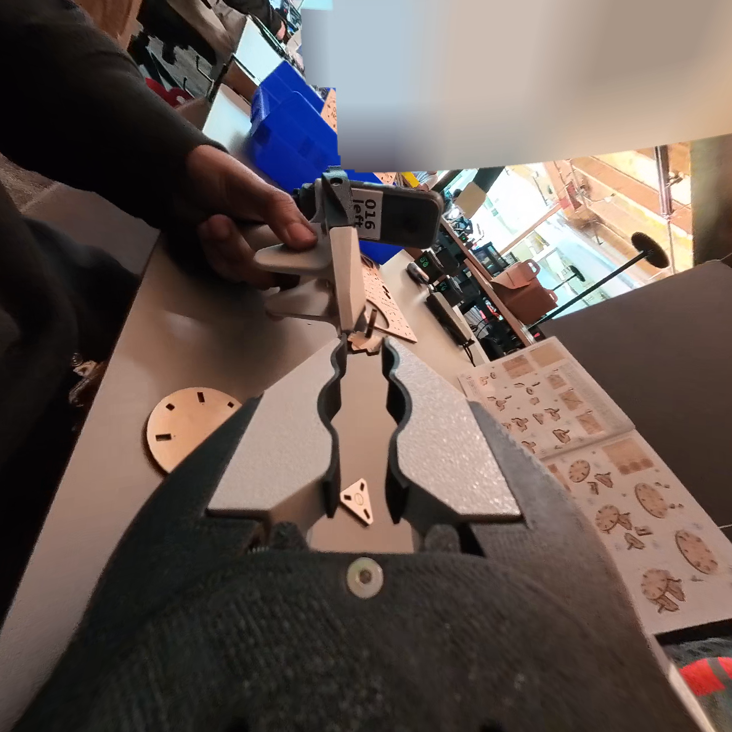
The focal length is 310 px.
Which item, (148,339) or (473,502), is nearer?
(473,502)

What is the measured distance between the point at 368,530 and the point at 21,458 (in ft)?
0.55

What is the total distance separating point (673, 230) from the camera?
168.98 inches

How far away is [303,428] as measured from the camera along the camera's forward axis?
0.08 meters

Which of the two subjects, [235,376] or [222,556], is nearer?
[222,556]

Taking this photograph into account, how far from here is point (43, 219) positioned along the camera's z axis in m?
0.56

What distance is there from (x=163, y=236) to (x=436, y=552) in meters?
0.25

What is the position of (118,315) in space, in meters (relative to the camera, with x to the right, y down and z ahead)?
(-0.184, -0.037, 0.229)

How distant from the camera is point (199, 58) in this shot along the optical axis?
6.697 ft

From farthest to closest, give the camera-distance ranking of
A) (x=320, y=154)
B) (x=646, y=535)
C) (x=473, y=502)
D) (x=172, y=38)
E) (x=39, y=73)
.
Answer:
(x=172, y=38), (x=320, y=154), (x=646, y=535), (x=39, y=73), (x=473, y=502)

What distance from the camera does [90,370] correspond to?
5.59 inches

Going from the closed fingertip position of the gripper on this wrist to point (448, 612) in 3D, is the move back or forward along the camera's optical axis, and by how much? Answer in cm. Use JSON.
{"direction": "back", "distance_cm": 10.7}

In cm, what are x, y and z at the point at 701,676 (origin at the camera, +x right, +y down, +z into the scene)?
(145.7, 134.9, 133.4)

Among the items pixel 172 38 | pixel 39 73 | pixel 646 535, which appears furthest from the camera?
pixel 172 38

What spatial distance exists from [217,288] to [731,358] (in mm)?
614

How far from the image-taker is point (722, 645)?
1.33 m

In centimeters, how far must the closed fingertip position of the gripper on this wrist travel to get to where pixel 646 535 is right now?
40.7

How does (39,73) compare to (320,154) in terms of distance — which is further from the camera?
(320,154)

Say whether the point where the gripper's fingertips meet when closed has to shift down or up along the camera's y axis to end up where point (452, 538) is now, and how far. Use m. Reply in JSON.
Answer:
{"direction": "down", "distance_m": 0.047}

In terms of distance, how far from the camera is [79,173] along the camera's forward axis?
0.20 meters

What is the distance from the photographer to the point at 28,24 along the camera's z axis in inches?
6.61

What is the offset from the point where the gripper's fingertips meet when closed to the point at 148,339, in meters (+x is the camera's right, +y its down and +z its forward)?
(-0.115, 0.000, 0.010)

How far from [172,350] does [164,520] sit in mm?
132

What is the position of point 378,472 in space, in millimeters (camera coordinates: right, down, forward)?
(10, 82, 235)

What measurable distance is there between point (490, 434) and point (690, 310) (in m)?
0.59

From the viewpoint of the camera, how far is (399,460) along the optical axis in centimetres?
7.5

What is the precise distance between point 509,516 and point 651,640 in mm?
640
